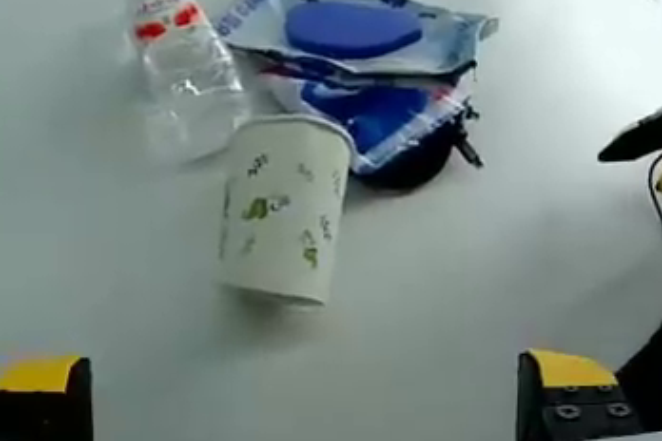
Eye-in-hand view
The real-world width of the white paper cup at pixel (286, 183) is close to 56 millimeters.
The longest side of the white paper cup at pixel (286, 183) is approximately 83 millimeters.
